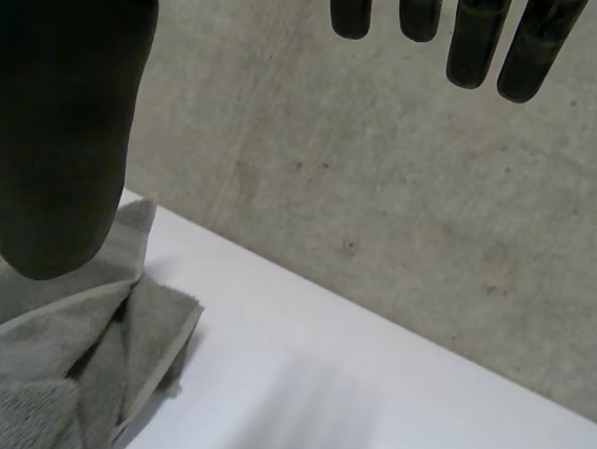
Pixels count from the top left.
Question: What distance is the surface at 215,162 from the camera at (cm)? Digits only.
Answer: 71.6

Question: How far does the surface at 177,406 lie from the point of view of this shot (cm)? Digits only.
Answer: 40.1

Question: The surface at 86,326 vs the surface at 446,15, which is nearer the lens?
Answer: surface at 86,326

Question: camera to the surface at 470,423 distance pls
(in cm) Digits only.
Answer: 53.2

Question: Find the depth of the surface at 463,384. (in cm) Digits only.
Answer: 60.2

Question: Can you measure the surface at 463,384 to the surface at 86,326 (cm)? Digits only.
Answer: 45.5

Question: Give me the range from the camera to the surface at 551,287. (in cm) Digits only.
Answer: 60.8

